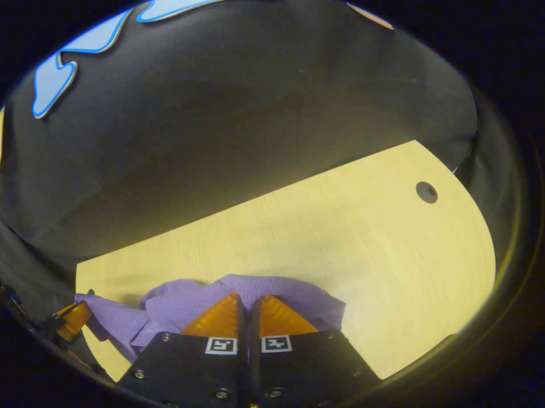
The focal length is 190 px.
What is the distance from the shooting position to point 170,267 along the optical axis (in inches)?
11.75

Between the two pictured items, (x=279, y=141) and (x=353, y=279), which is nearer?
(x=353, y=279)

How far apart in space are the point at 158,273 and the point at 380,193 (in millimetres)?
474

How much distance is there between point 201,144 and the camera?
0.231 m

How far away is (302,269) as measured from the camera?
255mm

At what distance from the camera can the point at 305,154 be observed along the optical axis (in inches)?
12.30

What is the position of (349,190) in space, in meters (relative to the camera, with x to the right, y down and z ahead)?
(0.147, -0.029, 0.323)

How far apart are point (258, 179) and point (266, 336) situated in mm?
290

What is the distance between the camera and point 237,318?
93 mm

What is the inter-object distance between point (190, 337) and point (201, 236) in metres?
0.290

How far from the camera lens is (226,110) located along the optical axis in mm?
199

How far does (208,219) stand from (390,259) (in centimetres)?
34.7

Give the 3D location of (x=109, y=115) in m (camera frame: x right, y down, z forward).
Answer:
(-0.197, -0.133, 0.131)

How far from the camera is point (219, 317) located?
9.2cm

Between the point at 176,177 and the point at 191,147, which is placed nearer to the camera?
the point at 191,147

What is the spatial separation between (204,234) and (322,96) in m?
0.345

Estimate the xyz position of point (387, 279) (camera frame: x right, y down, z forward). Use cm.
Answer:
(17.7, 12.3, 21.0)

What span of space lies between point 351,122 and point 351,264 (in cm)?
26.7

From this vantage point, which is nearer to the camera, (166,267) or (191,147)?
(191,147)

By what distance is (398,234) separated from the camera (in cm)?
24.7

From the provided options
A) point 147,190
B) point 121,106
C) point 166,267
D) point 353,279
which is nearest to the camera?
point 121,106

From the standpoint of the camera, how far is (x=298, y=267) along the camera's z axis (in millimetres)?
259

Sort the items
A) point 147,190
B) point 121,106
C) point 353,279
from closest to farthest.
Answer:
1. point 121,106
2. point 353,279
3. point 147,190
